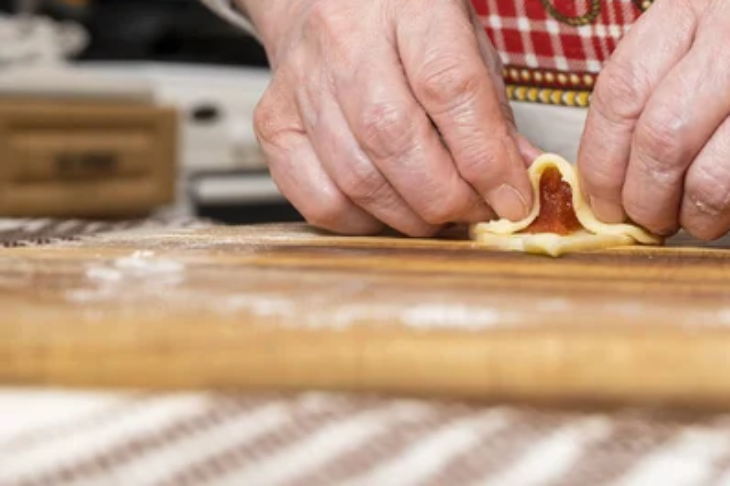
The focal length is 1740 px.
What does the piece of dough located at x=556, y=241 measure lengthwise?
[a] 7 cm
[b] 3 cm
[a]

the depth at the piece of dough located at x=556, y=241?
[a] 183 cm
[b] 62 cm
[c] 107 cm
[b]

